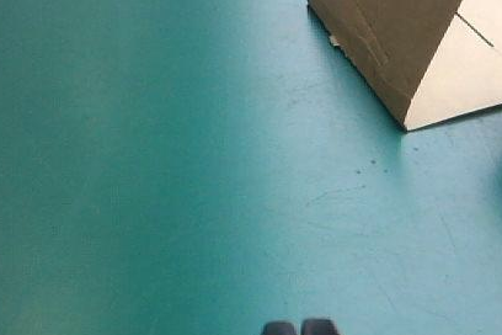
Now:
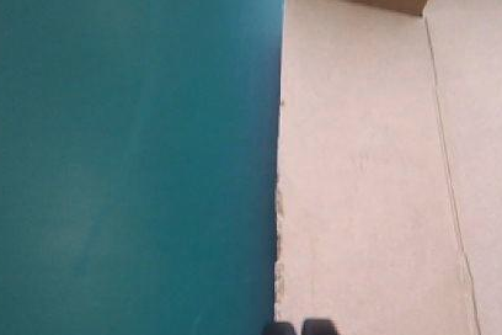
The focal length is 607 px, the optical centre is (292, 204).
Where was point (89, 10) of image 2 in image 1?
[62, 54]
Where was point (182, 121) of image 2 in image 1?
[147, 144]
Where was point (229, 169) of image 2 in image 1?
[191, 184]
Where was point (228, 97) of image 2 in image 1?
[192, 124]
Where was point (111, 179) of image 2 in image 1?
[75, 194]
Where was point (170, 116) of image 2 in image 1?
[135, 140]
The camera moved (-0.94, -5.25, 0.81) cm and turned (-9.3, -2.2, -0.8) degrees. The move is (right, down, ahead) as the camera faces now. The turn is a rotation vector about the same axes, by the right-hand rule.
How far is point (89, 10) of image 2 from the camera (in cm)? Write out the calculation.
Match in image 1: (62, 54)
Lens distortion: small
Without the rotation = (62, 54) rotated by (9.3, 2.2, 0.8) degrees = (79, -56)
Shift in y = -56 - 10 = -66 px
Pixels from centre = -56 - 204 = -260 px
Depth = (focal length * move down - pixels from centre * move ahead) / shift = (607 * (-5.25) - (-260) * 0.81) / (-66) = (-3186.75 - (-210.6)) / (-66) = -2976.15 / (-66) = 45.1 cm
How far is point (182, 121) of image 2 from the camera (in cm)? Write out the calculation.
Match in image 1: (147, 144)
Lens distortion: small
Without the rotation = (147, 144) rotated by (9.3, 2.2, 0.8) degrees = (169, 41)
Shift in y = 41 - 121 = -80 px
Pixels from centre = 41 - 204 = -163 px
Depth = (focal length * move down - pixels from centre * move ahead) / shift = (607 * (-5.25) - (-163) * 0.81) / (-80) = (-3186.75 - (-132.03)) / (-80) = -3054.72 / (-80) = 38.2 cm
